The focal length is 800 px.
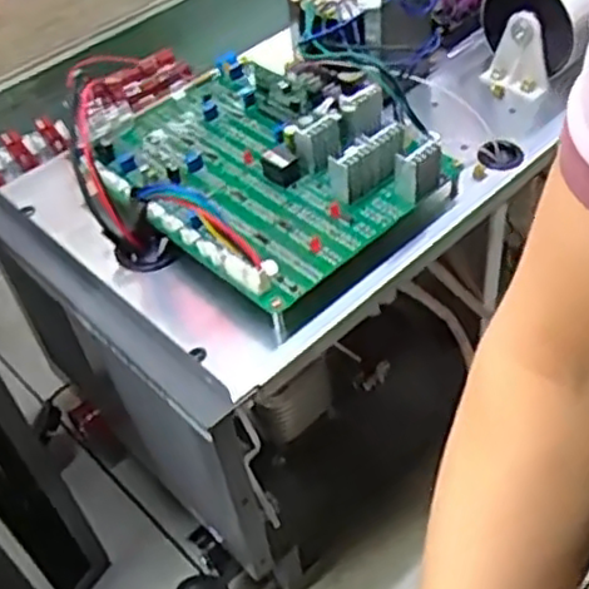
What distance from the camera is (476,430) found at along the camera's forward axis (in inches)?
14.08

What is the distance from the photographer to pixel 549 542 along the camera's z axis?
1.123 feet

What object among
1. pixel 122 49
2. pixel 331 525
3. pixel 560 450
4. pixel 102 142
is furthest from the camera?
pixel 122 49

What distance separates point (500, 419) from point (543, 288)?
0.061 meters

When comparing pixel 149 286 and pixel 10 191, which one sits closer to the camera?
pixel 149 286

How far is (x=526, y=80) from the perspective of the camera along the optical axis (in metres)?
0.571

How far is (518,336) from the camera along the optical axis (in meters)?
0.349

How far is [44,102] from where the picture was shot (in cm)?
102.0

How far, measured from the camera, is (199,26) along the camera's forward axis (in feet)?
4.026

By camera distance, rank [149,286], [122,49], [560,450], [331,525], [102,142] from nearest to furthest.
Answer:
[560,450]
[149,286]
[102,142]
[331,525]
[122,49]

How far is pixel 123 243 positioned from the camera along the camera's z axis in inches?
19.60

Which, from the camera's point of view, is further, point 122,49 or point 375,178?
point 122,49

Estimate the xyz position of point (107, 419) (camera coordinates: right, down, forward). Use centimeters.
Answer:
(-15.3, 10.1, 66.3)

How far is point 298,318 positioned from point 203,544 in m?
0.224

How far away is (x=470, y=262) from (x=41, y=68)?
0.814m

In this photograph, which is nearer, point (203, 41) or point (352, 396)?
point (352, 396)

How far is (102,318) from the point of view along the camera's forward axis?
465mm

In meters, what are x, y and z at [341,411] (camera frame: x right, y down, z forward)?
(0.039, 0.096, 0.663)

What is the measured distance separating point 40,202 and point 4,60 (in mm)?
733

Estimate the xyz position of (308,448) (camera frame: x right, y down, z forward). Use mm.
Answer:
(12, 125, 660)

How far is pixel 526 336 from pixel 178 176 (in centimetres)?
25.8

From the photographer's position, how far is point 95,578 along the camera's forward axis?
611mm

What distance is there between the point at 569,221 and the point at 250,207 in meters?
0.214
